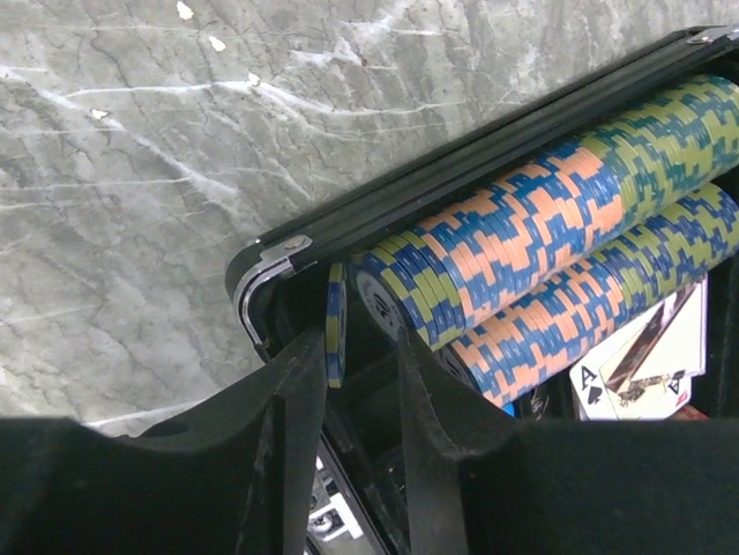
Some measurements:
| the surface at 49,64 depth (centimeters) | 13 |
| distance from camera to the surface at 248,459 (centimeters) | 7 |
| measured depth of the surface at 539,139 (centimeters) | 15 |
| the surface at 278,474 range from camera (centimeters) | 8 |
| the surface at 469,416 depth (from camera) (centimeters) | 8 |
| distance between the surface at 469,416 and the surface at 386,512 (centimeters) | 12 |
